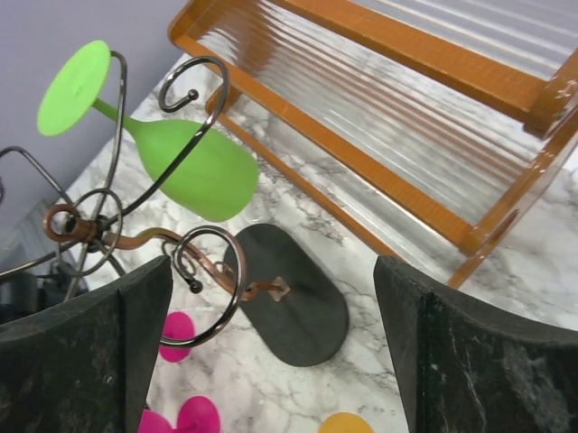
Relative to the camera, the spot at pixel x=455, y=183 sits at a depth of 450mm.
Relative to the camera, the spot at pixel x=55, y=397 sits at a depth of 72mm.
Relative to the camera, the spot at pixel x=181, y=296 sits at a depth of 565mm.
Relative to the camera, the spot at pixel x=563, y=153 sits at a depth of 260mm.
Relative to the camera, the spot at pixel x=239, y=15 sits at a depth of 548mm.
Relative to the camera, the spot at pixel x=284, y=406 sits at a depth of 452mm.
